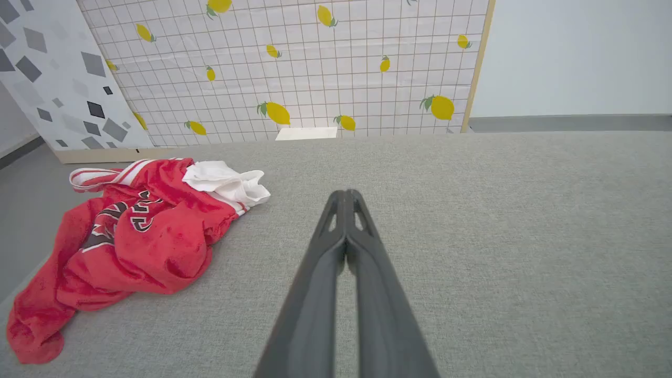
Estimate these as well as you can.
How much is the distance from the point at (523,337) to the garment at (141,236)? roughly 33.3 centimetres
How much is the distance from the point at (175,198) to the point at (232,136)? roughly 77.2 centimetres
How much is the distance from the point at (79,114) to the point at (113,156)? roughly 21.7 centimetres
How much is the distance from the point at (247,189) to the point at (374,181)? roughly 15.4 centimetres
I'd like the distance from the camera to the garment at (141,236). roughly 23.9 centimetres
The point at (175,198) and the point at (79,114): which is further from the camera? the point at (79,114)
